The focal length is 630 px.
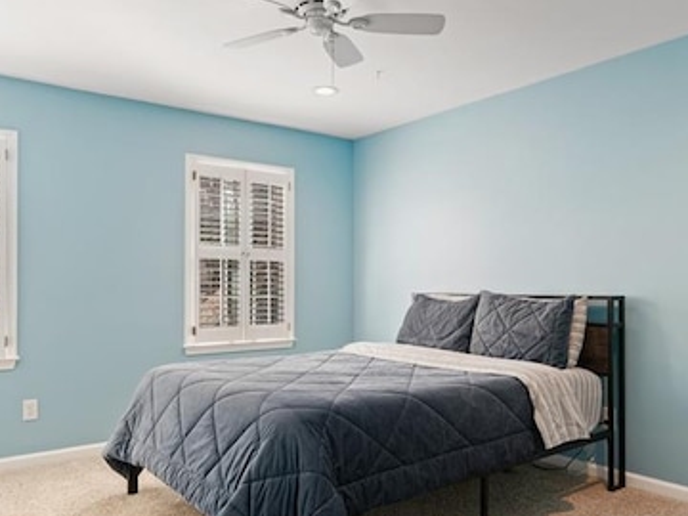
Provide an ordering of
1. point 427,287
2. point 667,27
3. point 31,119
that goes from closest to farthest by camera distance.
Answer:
point 667,27 → point 31,119 → point 427,287

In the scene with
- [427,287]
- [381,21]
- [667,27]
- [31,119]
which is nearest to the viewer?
[381,21]

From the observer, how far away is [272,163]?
5142 mm

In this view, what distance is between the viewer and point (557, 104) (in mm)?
4028

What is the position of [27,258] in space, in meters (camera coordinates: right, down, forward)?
(-1.97, 0.01, 3.98)

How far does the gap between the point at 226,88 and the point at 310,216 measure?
4.73ft

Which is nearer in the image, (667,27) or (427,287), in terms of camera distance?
(667,27)

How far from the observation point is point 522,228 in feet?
13.8

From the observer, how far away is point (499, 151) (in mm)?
4378

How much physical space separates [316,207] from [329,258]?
0.45 metres

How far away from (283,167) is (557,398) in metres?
2.98

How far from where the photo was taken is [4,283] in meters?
3.90

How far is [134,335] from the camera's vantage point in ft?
14.4

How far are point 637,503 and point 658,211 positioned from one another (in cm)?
158

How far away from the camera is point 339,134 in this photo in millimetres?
5486

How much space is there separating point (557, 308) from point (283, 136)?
2712 mm

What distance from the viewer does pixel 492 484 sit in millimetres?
3476

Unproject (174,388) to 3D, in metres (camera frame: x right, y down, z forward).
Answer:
(-0.78, 0.61, 2.90)

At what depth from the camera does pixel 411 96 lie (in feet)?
14.5

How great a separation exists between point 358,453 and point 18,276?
2694mm

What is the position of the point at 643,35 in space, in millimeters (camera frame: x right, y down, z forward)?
(1570, -1158, 3392)

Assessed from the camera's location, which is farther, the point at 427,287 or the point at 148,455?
the point at 427,287

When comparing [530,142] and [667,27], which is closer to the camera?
[667,27]
